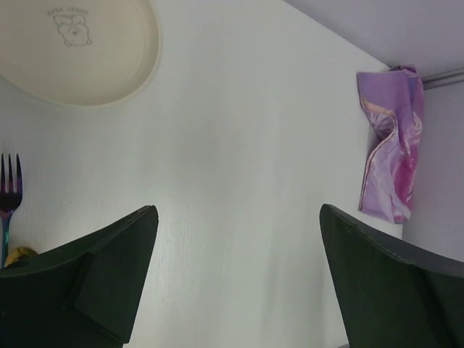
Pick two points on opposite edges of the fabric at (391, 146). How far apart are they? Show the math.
Physical span ≈ 39.9 cm
Edge pixels: (390, 70), (392, 222)
Span in pixels = √((392 − 390)² + (222 − 70)²) = 152 px
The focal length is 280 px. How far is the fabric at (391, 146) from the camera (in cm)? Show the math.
Depth = focal length × physical span / span in pixels = 280 × 39.9 / 152 = 73.5 cm
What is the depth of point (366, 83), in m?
0.677
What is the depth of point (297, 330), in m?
0.558
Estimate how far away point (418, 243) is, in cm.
79.7
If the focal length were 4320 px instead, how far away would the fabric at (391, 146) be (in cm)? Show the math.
Depth = focal length × physical span / span in pixels = 4320 × 39.9 / 152 = 1134.0 cm
